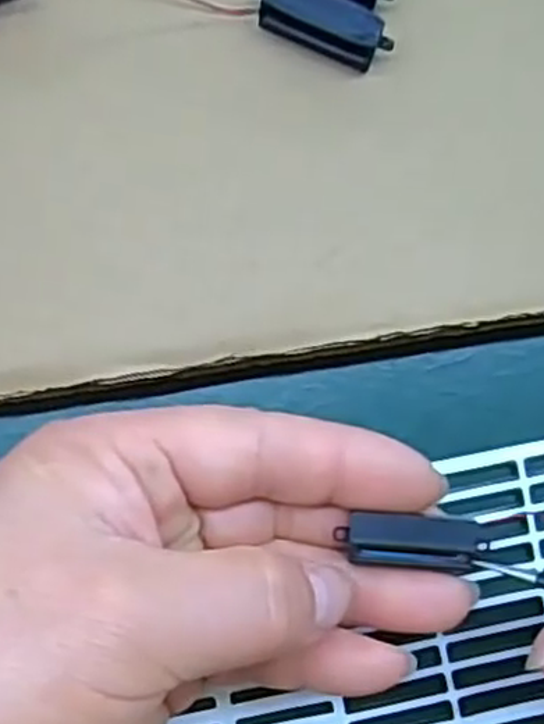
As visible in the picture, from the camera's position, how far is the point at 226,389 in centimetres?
23.1

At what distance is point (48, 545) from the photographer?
15.9 centimetres

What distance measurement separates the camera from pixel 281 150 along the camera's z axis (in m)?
0.223

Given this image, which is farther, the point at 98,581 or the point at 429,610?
the point at 429,610

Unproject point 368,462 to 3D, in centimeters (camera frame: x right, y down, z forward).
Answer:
(2.0, 2.1, 19.4)

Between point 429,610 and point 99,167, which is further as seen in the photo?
point 99,167

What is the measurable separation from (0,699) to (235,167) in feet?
0.421

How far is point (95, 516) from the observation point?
16.8cm

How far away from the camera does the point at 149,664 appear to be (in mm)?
153

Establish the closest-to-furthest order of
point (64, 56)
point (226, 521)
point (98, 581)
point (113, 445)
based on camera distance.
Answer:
point (98, 581) → point (113, 445) → point (226, 521) → point (64, 56)

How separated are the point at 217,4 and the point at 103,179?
4.8cm

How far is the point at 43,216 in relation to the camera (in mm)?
212

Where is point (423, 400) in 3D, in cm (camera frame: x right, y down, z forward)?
(3.8, 1.0, 23.5)

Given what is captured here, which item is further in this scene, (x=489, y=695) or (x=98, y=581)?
(x=489, y=695)

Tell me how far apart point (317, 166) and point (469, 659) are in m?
0.124

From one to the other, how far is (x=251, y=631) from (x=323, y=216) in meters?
0.102

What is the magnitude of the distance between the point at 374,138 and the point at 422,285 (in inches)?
1.38

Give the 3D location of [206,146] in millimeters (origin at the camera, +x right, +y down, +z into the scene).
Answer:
(-15, -47, 219)

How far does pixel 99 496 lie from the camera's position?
171 mm

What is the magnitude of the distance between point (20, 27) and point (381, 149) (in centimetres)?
8.5

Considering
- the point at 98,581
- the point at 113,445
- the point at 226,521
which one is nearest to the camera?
the point at 98,581

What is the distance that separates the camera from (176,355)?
21.4 cm

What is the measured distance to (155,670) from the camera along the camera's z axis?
0.154 metres
